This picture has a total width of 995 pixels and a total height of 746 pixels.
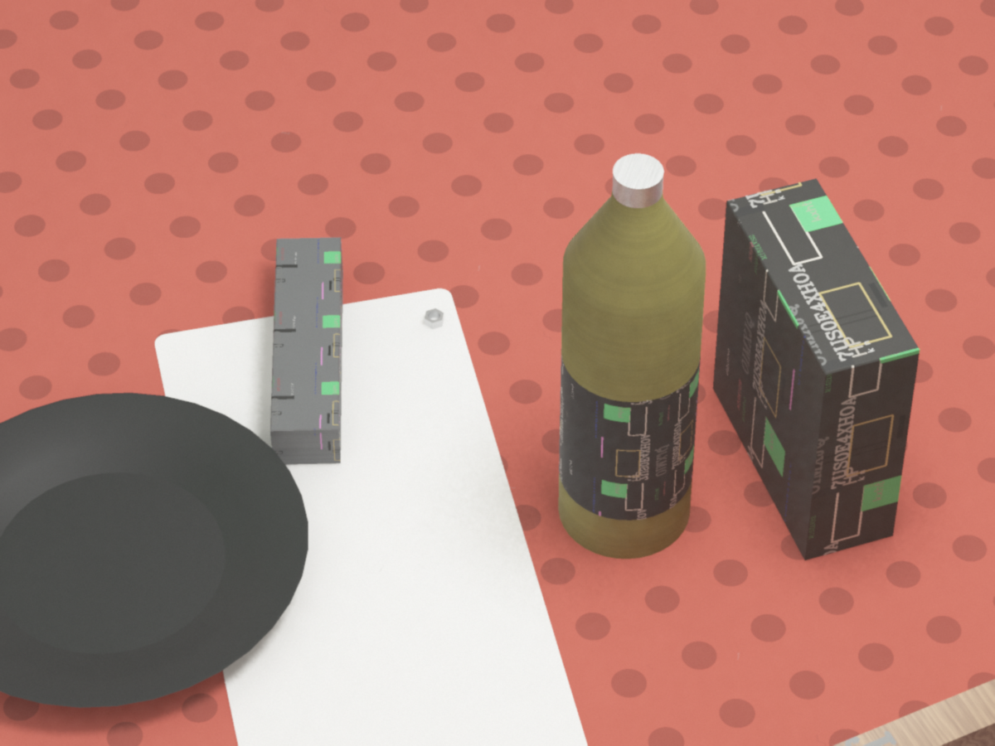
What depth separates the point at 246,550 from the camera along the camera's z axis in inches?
79.07

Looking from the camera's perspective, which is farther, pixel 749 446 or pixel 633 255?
pixel 749 446

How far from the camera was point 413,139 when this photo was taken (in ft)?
7.499

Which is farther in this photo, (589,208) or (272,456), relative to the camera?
(589,208)

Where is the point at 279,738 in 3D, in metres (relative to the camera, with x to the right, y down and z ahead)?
(-0.137, 0.229, 1.918)

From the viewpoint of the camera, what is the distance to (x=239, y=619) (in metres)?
1.964

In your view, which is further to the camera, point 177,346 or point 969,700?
point 177,346

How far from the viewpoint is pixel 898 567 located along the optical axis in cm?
200.9

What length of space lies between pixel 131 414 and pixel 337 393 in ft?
0.466

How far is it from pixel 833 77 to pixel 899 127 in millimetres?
71

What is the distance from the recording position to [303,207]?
2237 millimetres

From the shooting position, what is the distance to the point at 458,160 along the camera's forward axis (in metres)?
2.270

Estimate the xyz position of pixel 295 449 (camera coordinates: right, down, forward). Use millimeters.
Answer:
(-136, 52, 2057)

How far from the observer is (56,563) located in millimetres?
2008

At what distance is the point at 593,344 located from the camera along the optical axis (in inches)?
73.73

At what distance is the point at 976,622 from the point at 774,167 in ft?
1.434

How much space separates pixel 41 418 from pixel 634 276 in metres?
0.466

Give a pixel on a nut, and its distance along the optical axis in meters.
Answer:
(436,315), 2.159 meters
